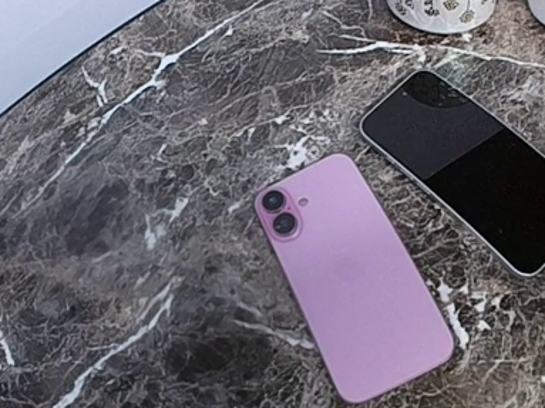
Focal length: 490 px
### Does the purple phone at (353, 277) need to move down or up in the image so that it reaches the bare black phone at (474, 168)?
up

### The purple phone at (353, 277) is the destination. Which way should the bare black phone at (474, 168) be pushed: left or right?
left

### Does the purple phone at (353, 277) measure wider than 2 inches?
yes

